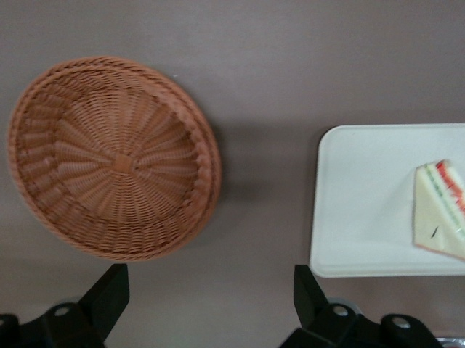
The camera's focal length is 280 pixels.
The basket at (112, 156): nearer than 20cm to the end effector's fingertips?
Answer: No
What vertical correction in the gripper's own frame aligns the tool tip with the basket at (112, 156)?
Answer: Up by 4.1cm
